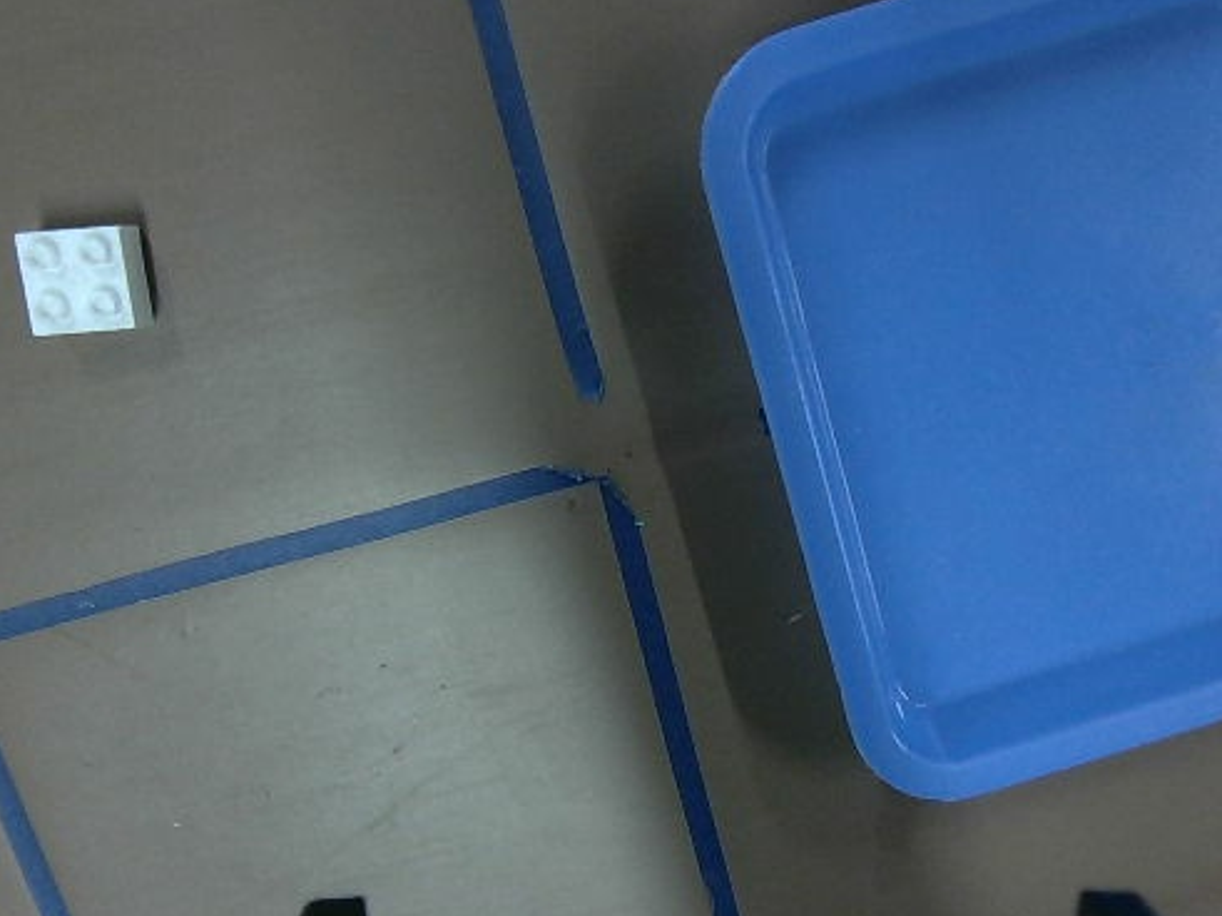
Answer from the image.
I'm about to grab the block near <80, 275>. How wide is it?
3.7 centimeters.
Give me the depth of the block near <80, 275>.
36.9 centimeters.
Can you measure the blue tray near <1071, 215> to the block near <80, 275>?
33.0 centimeters.
